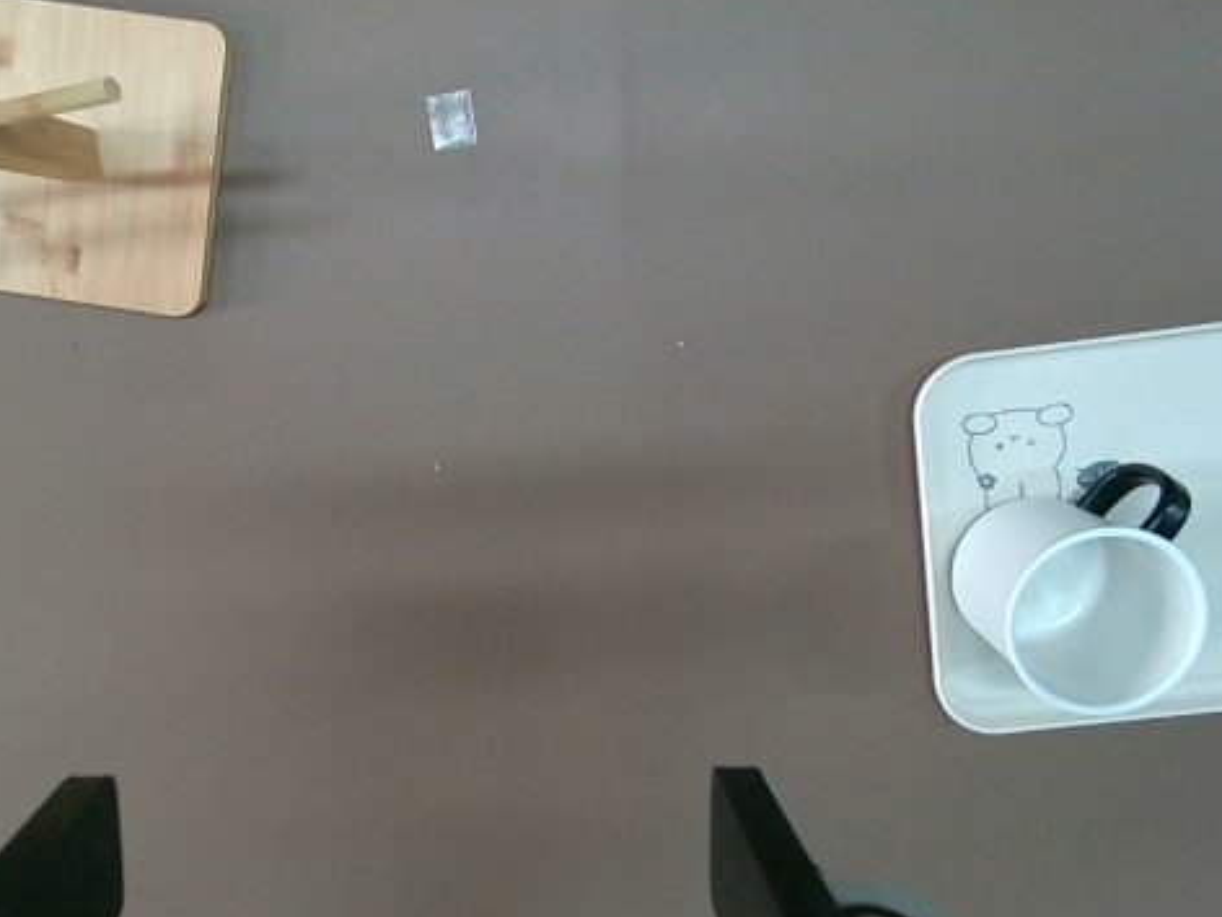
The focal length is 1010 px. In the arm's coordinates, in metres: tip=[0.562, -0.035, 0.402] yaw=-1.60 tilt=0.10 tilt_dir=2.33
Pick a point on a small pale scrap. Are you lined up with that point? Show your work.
Small pale scrap: at (451, 112)
Going straight down, the gripper lands at: (518, 411)
Gap right in the picture ≈ -0.034 m
Gap up in the picture ≈ 0.162 m
Picture right, in the arm's axes = (cos(yaw), sin(yaw)) = (cos(-1.60), sin(-1.60)) = (-0.029, -1.000)
Picture up, in the arm's axes = (-sin(yaw), cos(yaw)) = (1.000, -0.029)
Move = gap right × picture right + gap up × picture up = -0.034 × (-0.029, -1.000) + 0.162 × (1.000, -0.029) = (0.163, 0.029) m
Goal = tip + move = (0.562, -0.035) + (0.163, 0.029) = (0.725, -0.006) m
Distance to move = √(0.163² + 0.029²) = 0.166 m
Lined up (within 0.02 m)? 0.166 ≥ 0.02, so no
